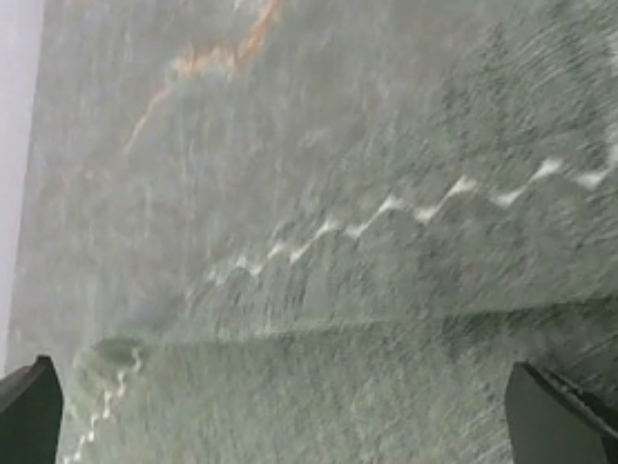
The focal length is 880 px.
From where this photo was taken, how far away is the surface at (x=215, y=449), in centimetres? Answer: Depth: 26.4 centimetres.
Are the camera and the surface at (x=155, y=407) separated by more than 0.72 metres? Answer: no
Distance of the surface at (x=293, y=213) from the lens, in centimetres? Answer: The camera is 23.3 centimetres from the surface at (x=293, y=213).
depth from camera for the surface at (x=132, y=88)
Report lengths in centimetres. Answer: Maybe 36.3 centimetres.
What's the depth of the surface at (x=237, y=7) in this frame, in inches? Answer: Somewhere near 10.9 inches.
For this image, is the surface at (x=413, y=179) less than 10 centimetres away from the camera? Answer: no
